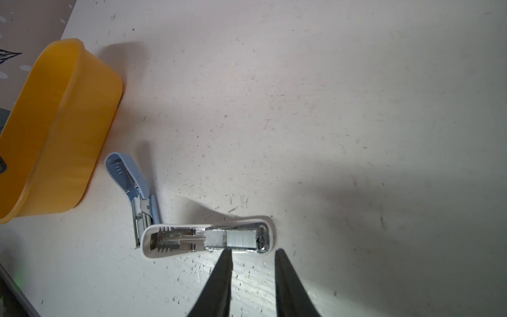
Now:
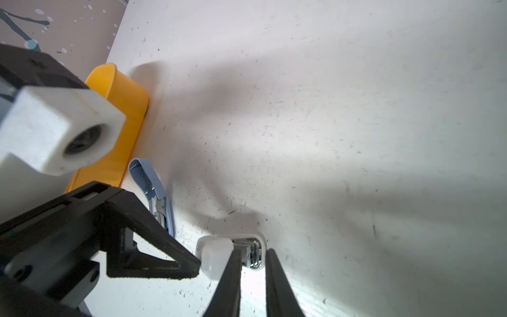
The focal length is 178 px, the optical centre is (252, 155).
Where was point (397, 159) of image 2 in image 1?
[401, 154]
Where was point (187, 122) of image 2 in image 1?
[174, 113]
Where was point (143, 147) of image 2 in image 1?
[118, 140]
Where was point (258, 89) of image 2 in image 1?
[257, 81]
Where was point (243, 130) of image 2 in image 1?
[242, 123]
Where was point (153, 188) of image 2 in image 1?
[136, 186]
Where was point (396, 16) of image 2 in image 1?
[397, 17]
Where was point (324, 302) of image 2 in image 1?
[335, 294]
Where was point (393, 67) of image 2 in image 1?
[395, 66]
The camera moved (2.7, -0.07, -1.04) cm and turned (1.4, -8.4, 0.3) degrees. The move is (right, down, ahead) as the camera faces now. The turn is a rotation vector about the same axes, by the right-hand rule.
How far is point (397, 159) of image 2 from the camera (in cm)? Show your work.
Same point in image 1: (401, 154)
Lens distortion: small
Corrected for the turn = (401, 154) rotated by (-1.4, 8.4, -0.3) degrees = (452, 158)
Disparity in x = 452 - 397 = 55 px
Pixels from centre = 452 - 252 = 200 px
Depth = (focal length * move right - pixels from centre * move ahead) / disparity = (178 * 2.7 - 200 * (-1.04)) / 55 = (480.6 - (-208)) / 55 = 688.6 / 55 = 12.5 cm
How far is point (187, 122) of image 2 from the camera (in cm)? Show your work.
Same point in image 1: (174, 113)
Lens distortion: small
Corrected for the turn = (174, 113) rotated by (-1.4, 8.4, -0.3) degrees = (204, 120)
Disparity in x = 204 - 187 = 17 px
Pixels from centre = 204 - 252 = -48 px
Depth = (focal length * move right - pixels from centre * move ahead) / disparity = (178 * 2.7 - (-48) * (-1.04)) / 17 = (480.6 - 49.92) / 17 = 430.68 / 17 = 25.3 cm
